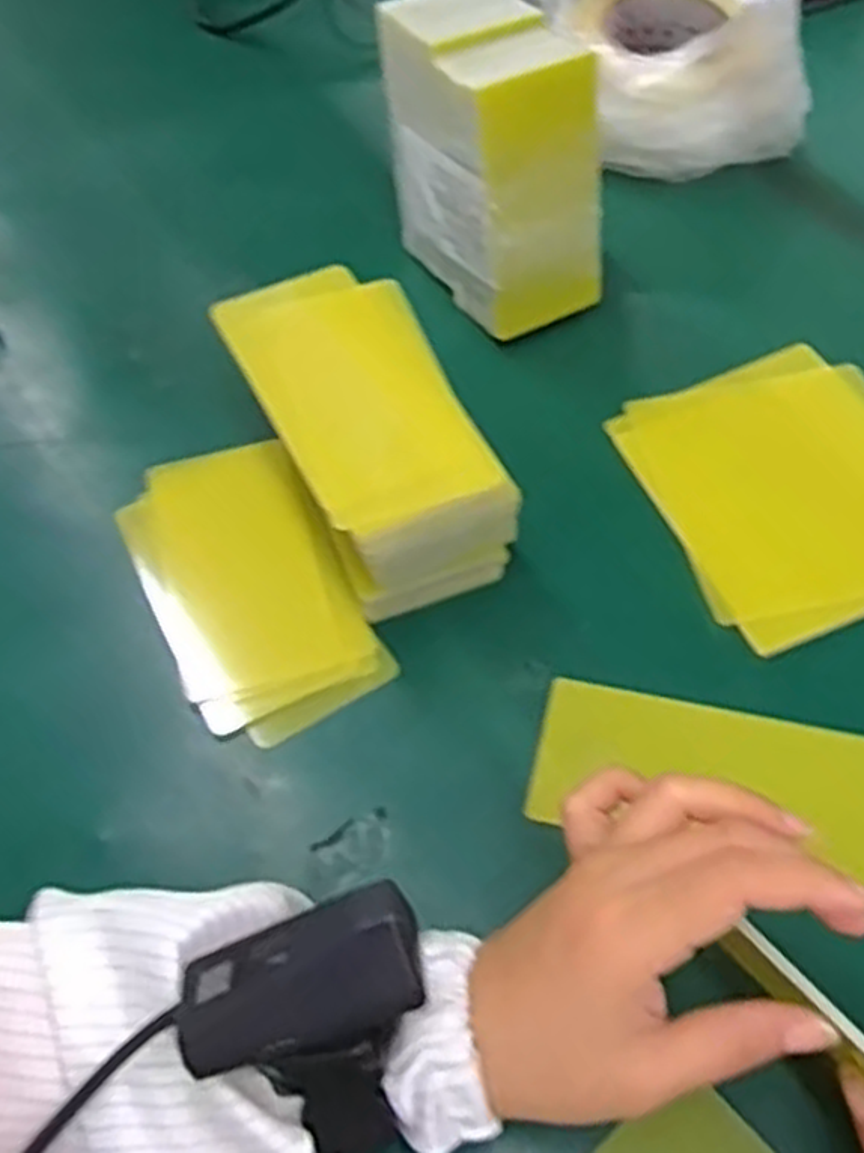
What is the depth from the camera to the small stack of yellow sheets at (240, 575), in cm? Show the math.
Edge pixels: (168, 462), (305, 729)
Real size parallel to the image plane ~ 14.0 cm
Size in the image = sqrt((305 - 168)**2 + (729 - 462)**2) = 300 px
Focal length ~ 1040 px
Depth = focal length * real size / size in the image = 1040 * 14.0 / 300 = 48.5 cm
